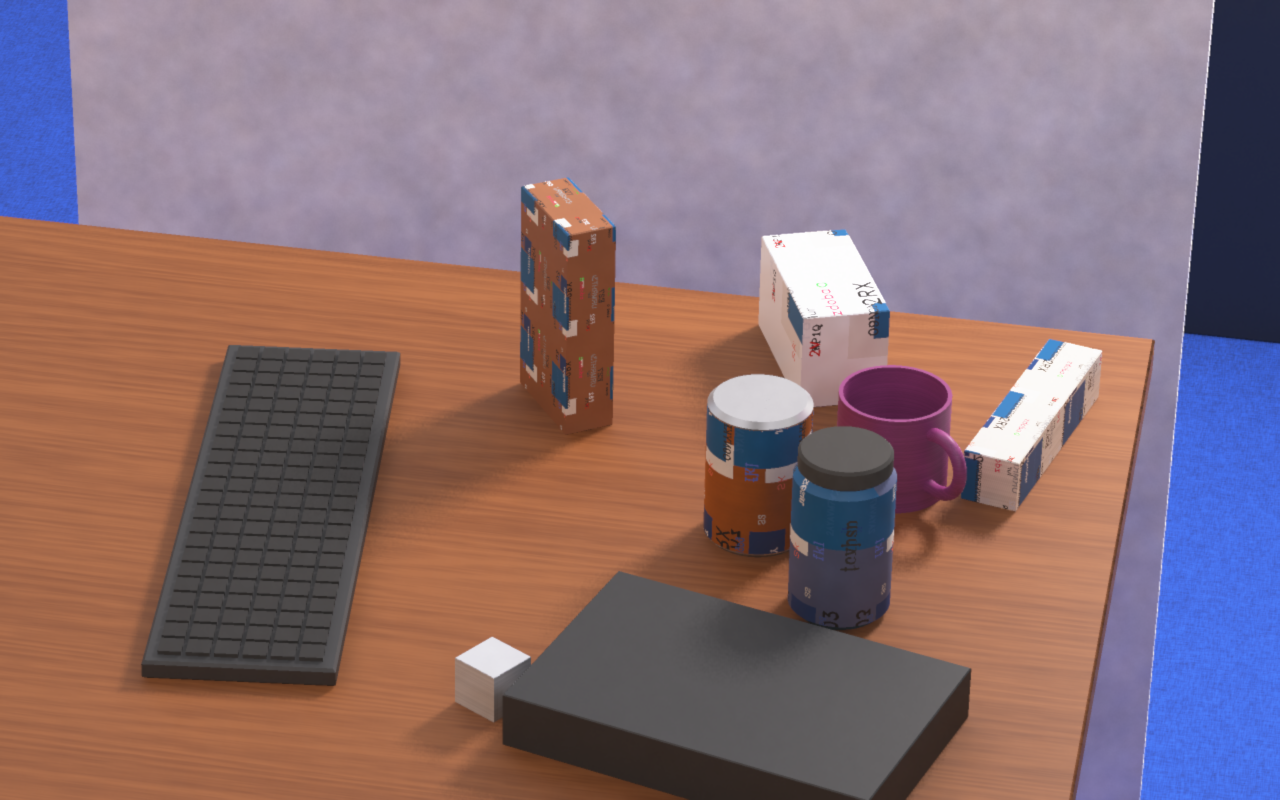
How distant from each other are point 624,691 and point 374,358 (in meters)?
0.510

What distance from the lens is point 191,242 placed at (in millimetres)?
3453

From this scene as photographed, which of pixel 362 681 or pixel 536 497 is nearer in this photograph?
pixel 362 681

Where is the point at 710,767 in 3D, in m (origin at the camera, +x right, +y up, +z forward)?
(0.045, -0.234, 2.787)

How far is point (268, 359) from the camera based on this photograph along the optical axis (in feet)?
10.699

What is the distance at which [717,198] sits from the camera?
3688 millimetres

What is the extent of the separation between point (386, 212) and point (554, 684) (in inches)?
38.73

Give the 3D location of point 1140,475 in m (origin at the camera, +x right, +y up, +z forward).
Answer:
(0.429, -0.065, 3.744)

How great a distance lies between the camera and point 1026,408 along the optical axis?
3.170m

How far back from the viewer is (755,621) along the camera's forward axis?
2.919 metres

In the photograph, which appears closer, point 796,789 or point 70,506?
point 796,789

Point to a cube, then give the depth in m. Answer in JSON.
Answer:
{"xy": [488, 676], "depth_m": 2.866}

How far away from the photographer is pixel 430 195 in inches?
147.21

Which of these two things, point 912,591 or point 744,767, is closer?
point 744,767

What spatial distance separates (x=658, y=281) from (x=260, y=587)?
833 millimetres

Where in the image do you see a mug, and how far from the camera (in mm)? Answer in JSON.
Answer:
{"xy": [908, 428], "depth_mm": 3084}

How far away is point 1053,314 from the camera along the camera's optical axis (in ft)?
12.083

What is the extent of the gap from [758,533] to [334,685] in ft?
1.088

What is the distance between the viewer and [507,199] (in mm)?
3727
